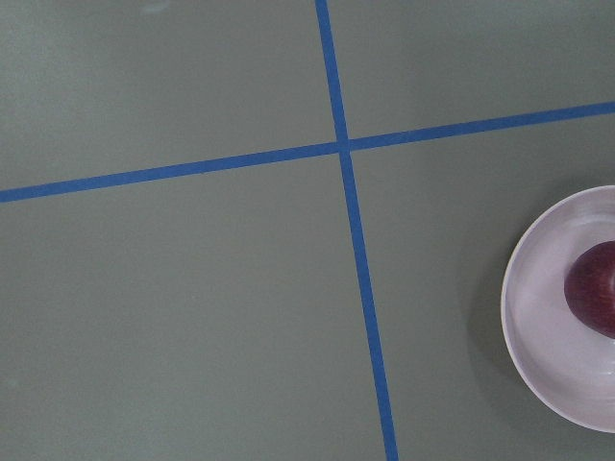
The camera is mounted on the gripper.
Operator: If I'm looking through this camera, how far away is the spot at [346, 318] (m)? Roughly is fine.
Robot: I'd say 0.38 meters.
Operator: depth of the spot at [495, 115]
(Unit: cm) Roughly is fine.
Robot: Close to 39 centimeters.
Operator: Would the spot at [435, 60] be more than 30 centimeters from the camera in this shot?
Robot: yes
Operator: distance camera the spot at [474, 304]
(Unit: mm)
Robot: 383 millimeters, roughly.
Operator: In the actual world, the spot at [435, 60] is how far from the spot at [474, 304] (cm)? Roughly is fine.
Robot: roughly 21 centimeters
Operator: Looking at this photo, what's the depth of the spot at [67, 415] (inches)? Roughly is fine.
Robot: 15 inches or so.
